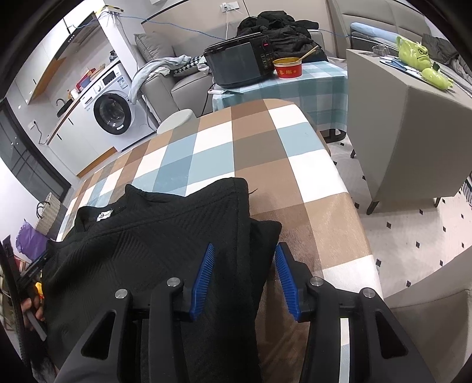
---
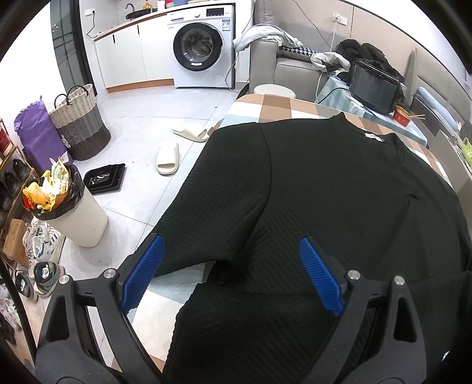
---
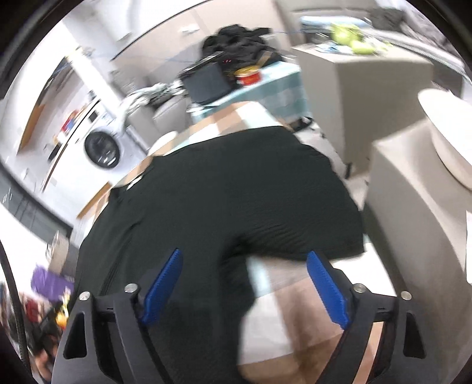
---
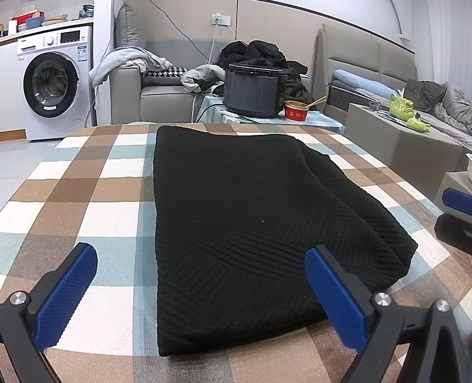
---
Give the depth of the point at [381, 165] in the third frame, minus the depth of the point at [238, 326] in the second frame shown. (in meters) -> 0.028 m
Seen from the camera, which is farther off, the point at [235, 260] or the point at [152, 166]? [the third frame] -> the point at [152, 166]
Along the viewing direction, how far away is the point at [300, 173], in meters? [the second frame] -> 0.248 m
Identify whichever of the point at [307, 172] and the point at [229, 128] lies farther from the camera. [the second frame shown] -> the point at [229, 128]
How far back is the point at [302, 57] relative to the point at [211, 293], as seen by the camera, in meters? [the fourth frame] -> 2.314 m
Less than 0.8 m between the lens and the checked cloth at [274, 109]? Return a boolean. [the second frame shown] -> true
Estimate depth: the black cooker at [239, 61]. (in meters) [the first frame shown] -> 0.560 m
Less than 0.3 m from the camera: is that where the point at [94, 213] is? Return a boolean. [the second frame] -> false
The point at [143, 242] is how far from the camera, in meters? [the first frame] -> 0.178 m
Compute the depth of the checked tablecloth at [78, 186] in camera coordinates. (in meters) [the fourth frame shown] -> 0.290 m
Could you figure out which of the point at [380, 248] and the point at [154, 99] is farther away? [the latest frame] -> the point at [154, 99]
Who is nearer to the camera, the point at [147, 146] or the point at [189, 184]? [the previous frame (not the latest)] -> the point at [189, 184]
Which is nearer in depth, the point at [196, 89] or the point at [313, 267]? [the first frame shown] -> the point at [313, 267]
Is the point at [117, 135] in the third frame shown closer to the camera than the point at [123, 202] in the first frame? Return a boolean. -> false
